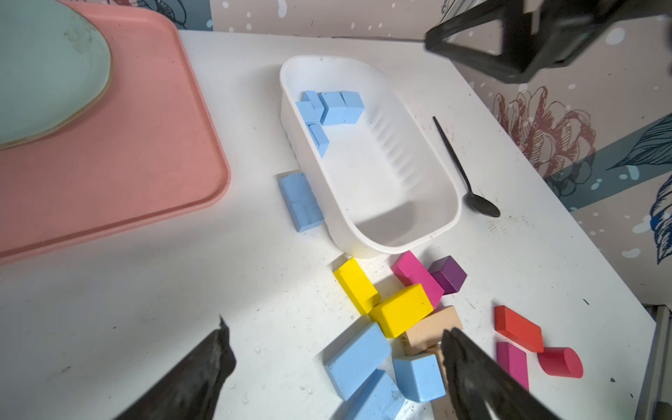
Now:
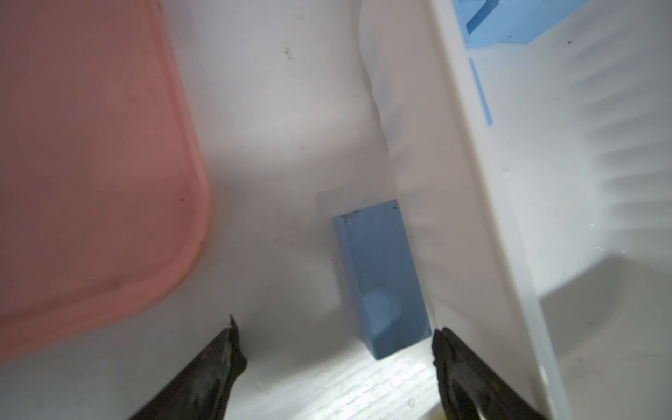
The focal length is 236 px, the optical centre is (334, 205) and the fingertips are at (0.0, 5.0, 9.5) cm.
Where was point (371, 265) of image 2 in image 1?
[294, 193]
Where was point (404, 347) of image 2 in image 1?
[311, 222]
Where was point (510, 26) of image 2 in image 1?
[340, 117]
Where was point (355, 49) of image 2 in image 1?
[281, 126]
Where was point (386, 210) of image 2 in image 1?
[298, 175]
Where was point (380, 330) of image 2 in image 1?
[300, 216]
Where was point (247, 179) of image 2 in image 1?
[241, 170]
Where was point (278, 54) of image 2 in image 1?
[251, 128]
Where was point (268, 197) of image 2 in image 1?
[250, 176]
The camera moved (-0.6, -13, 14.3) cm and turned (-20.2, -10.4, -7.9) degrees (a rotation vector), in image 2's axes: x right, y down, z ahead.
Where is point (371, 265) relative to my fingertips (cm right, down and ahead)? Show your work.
Match in image 1: (294, 193)
Lens distortion: small
Corrected for the turn = (294, 193) rotated by (20.2, 10.4, 7.9) degrees = (344, 102)
Disparity in y = 102 - 265 = -163 px
Pixels from centre = 102 - 205 = -103 px
Depth = (focal length · move down - pixels from centre · move ahead) / disparity = (236 · (-13) - (-103) · 14.3) / (-163) = (-3068 - (-1472.9)) / (-163) = -1595.1 / (-163) = 9.8 cm
Right of the camera ≈ 1.5 cm
Down from the camera ≈ 2.3 cm
Offset = (right, down, depth) - fingertips = (1.5, 2.3, 9.8) - (0.0, 5.0, 9.5) = (1.5, -2.7, 0.3) cm
Between the fingers? no
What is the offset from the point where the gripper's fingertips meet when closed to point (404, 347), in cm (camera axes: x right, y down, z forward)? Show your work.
Match in image 1: (311, 222)
Lens distortion: small
Corrected for the turn = (311, 222) rotated by (20.2, 10.4, 7.9) degrees = (358, 137)
Disparity in y = 137 - 347 = -210 px
Pixels from centre = 137 - 205 = -68 px
Depth = (focal length · move down - pixels from centre · move ahead) / disparity = (236 · (-13) - (-68) · 14.3) / (-210) = (-3068 - (-972.4)) / (-210) = -2095.6 / (-210) = 10.0 cm
Right of the camera ≈ 3.0 cm
Down from the camera ≈ 5.6 cm
Offset = (right, down, depth) - fingertips = (3.0, 5.6, 10.0) - (0.0, 5.0, 9.5) = (3.0, 0.6, 0.5) cm
Between the fingers? maybe
